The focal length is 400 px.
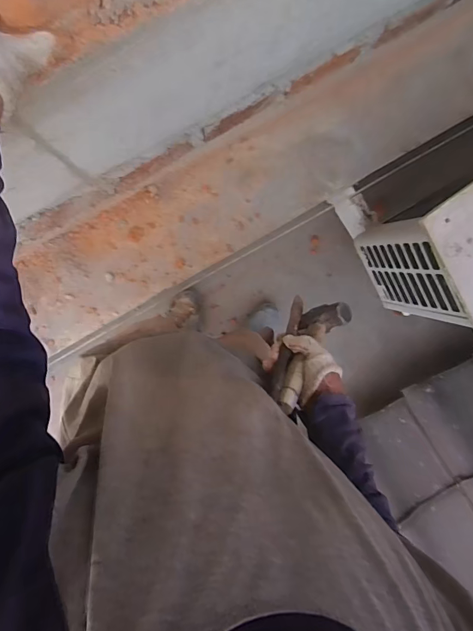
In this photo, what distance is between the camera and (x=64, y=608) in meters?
0.18

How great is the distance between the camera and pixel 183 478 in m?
0.27

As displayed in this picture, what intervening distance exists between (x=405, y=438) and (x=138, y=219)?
1.03m

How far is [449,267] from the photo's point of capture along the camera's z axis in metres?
0.62

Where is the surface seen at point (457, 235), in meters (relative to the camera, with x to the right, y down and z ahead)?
(0.337, -0.122, 0.619)

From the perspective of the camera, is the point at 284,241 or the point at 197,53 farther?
the point at 284,241

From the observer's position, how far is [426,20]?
3.347 feet

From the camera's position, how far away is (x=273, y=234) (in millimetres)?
1136

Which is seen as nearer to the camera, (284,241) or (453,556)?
(453,556)

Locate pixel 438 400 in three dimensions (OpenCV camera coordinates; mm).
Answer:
(616, 258, 1238)

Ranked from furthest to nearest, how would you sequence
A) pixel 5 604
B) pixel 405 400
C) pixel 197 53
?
1. pixel 405 400
2. pixel 197 53
3. pixel 5 604

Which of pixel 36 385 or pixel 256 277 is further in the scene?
pixel 256 277

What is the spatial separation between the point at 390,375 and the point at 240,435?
1367 mm

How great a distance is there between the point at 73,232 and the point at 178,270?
29.0cm

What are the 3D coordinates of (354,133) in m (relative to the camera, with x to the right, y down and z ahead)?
(0.317, -0.491, 1.087)

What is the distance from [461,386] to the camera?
1267 millimetres

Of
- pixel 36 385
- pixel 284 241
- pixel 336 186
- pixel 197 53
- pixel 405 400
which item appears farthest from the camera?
pixel 284 241

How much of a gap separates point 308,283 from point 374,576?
1.28 meters

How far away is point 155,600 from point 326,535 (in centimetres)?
11.8

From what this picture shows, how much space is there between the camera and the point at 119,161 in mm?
788

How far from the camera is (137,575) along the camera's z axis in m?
0.19

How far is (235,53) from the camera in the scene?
593 millimetres

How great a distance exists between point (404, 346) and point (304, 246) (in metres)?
0.55
